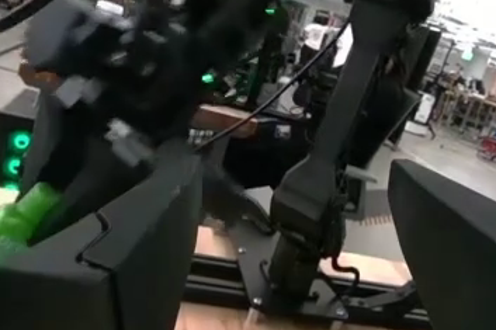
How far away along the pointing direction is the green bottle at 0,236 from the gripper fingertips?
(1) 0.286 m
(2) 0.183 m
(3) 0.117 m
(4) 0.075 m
3
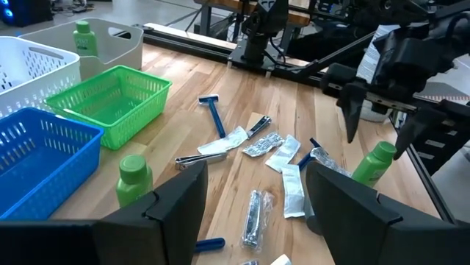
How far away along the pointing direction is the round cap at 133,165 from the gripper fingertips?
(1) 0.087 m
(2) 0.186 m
1
